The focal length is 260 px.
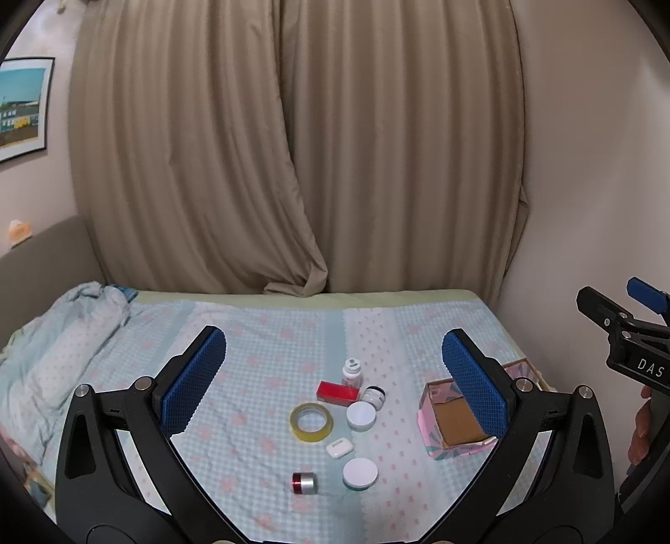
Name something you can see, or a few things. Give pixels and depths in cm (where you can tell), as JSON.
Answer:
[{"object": "empty pink cardboard box", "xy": [454, 422]}, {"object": "yellow tape roll", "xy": [311, 421], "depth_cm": 52.9}, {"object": "white earbud case", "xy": [339, 447], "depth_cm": 45.9}, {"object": "white pill bottle", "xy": [351, 372], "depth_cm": 57.6}, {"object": "red box", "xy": [337, 393], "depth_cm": 57.0}, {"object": "small dark-lidded jar", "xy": [374, 396], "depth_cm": 55.7}]

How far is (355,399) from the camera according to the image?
555 mm

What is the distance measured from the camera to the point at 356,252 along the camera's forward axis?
93.9 centimetres

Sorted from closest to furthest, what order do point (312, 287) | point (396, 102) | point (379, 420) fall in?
1. point (379, 420)
2. point (396, 102)
3. point (312, 287)

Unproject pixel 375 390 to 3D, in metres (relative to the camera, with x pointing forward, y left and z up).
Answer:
(0.570, -0.101, -0.311)

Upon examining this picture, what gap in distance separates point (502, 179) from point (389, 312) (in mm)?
662

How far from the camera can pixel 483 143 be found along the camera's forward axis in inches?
27.57

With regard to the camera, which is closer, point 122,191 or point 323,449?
point 323,449

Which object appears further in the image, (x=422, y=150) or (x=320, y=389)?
(x=422, y=150)

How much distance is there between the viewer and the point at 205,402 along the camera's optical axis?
0.55 m

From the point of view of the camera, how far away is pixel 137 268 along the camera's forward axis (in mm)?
882

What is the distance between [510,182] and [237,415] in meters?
1.16

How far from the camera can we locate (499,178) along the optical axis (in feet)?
2.56

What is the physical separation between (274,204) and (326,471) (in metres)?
0.75

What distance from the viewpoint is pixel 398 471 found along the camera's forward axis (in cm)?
39.3

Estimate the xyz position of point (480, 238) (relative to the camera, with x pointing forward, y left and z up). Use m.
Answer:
(0.882, -0.567, 0.096)

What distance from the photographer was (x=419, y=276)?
99.5cm

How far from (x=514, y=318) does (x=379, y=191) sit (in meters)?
0.78
